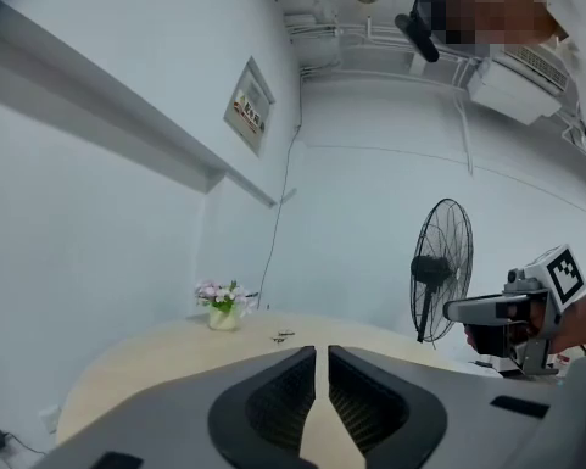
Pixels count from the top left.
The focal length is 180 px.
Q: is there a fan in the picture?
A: yes, a black one
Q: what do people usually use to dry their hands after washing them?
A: a towel
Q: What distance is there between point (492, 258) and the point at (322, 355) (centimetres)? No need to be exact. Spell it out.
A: One hundred eighty-seven centimetres.
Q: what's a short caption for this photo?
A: gripper view of a room with a table
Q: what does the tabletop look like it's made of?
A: light wood or wood laminate
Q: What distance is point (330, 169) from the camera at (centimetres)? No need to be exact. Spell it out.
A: One hundred sixty-seven centimetres.
